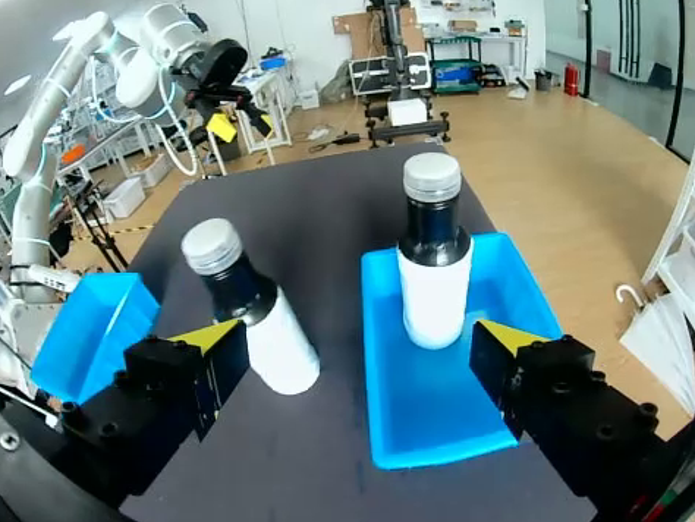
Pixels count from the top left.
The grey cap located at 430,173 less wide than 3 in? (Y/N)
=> Y
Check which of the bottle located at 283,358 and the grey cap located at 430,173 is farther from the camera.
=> the bottle
